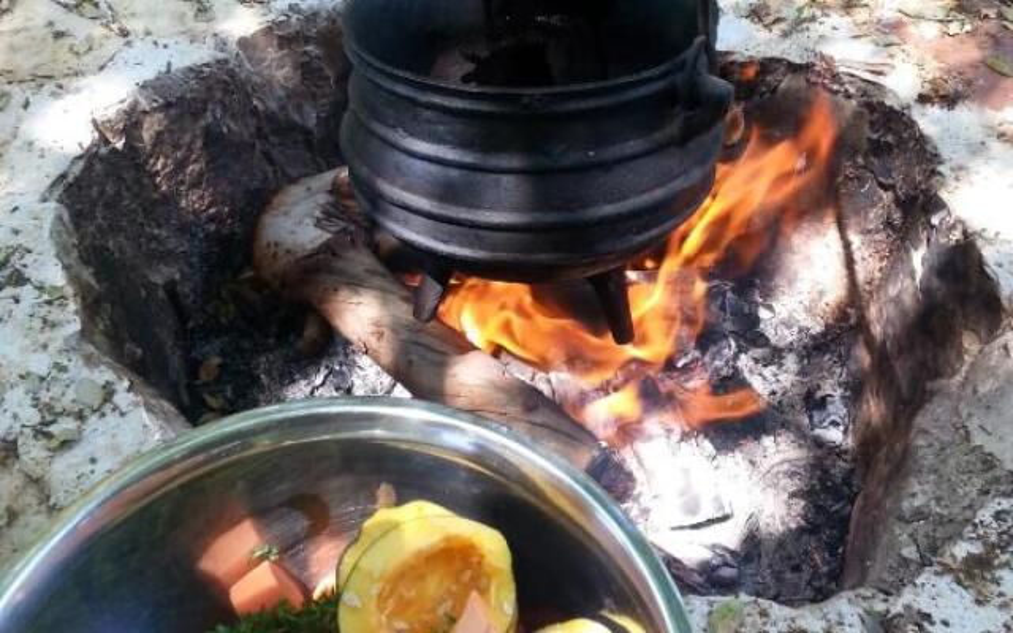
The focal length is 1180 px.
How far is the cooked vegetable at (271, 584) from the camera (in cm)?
55.8
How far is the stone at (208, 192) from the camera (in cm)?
103.1
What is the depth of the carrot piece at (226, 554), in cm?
56.7
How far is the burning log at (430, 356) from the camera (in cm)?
95.9
